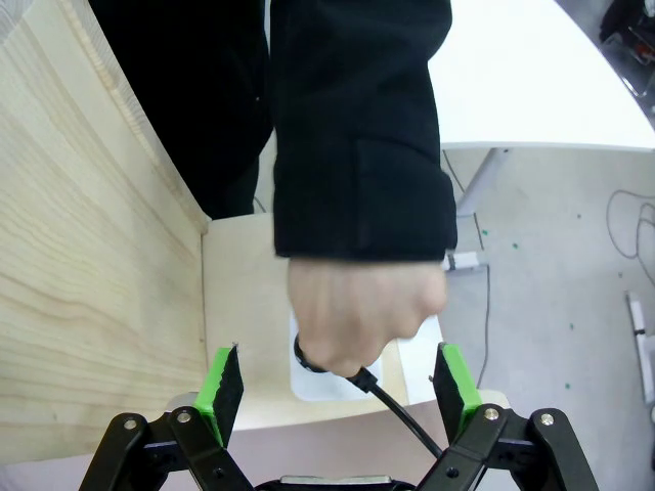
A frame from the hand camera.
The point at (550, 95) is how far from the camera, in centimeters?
51.7 cm

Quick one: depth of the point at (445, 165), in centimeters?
153.8 cm

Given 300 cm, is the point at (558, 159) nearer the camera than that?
yes

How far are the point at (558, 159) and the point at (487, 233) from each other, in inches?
26.4 in

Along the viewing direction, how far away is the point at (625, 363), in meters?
1.179 m

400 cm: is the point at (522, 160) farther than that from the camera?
no

